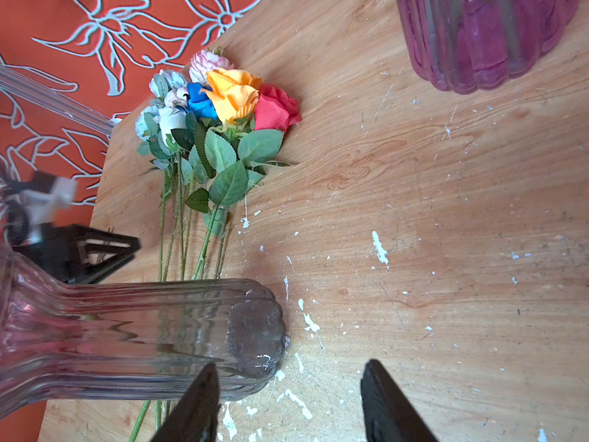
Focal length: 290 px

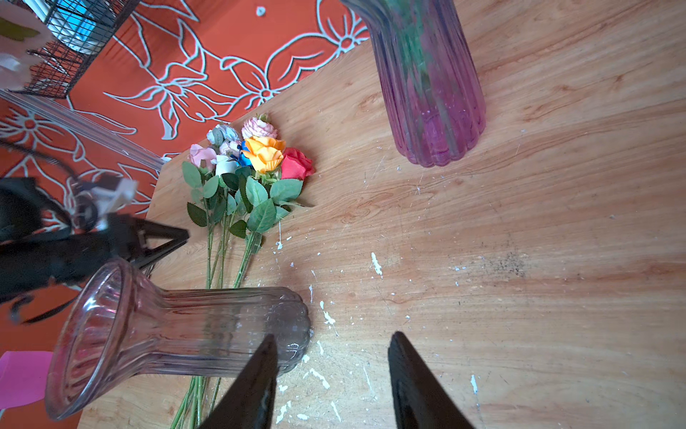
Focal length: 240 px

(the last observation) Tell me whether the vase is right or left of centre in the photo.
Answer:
left
